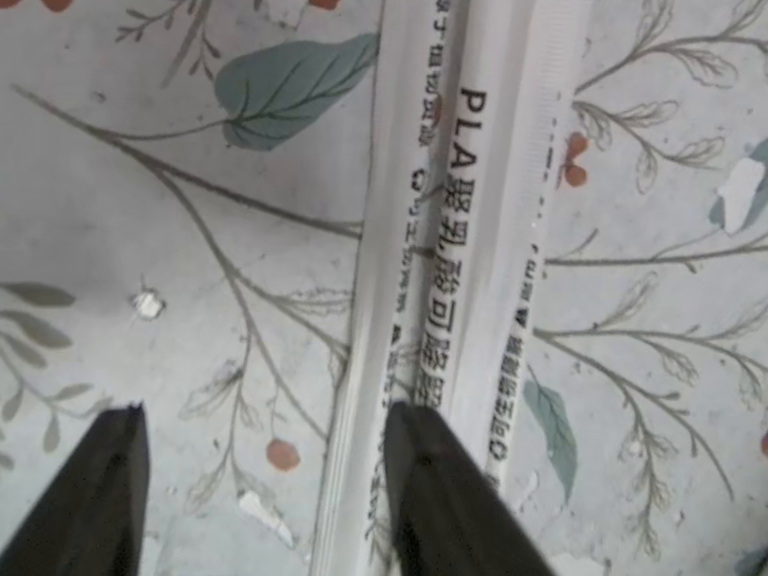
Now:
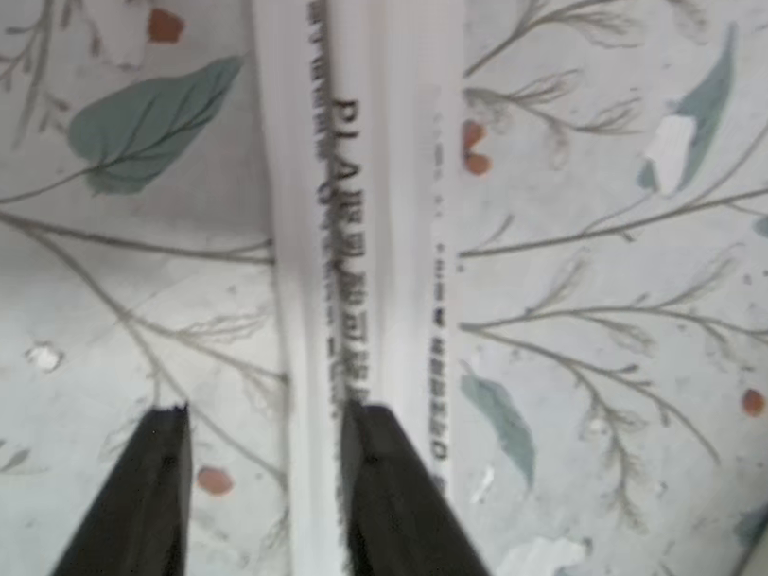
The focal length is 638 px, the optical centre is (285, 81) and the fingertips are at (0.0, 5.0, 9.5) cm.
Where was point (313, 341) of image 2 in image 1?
[378, 327]
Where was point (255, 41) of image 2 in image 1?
[385, 18]
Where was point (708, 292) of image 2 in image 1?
[750, 332]
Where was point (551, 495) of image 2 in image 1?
[584, 511]
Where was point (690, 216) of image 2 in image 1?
[747, 256]
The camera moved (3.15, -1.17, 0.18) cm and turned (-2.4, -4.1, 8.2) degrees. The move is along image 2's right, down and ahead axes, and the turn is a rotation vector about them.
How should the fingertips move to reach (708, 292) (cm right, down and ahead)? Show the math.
Match in image 1: (750, 332)
Lens distortion: small
Corrected for the turn = (750, 332) rotated by (2.4, 4.1, -8.2) degrees = (848, 241)
Shift in x = 848 - 708 = 140 px
Pixels from centre = 848 - 285 = 563 px
Depth = (focal length * move right - pixels from centre * move ahead) / shift = (638 * 3.15 - 563 * 0.18) / 140 = (2009.7 - 101.34) / 140 = 1908.36 / 140 = 13.6 cm
Right of the camera ~ 9.1 cm
Down from the camera ~ 4.3 cm
From the fingertips = (right, down, depth) - fingertips = (9.1, 4.3, 13.6) - (0.0, 5.0, 9.5) = (9.1, -0.7, 4.1) cm
Would the fingertips close on that exact spot? no
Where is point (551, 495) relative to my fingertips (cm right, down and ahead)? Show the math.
Match in image 1: (584, 511)
Lens distortion: small
Corrected for the turn = (584, 511) rotated by (2.4, 4.1, -8.2) degrees = (691, 439)
Shift in x = 691 - 551 = 140 px
Pixels from centre = 691 - 285 = 406 px
Depth = (focal length * move right - pixels from centre * move ahead) / shift = (638 * 3.15 - 406 * 0.18) / 140 = (2009.7 - 73.08) / 140 = 1936.62 / 140 = 13.8 cm
Right of the camera ~ 5.9 cm
Down from the camera ~ 8.4 cm
From the fingertips = (right, down, depth) - fingertips = (5.9, 8.4, 13.8) - (0.0, 5.0, 9.5) = (5.9, 3.4, 4.3) cm
Would the fingertips close on that exact spot? no
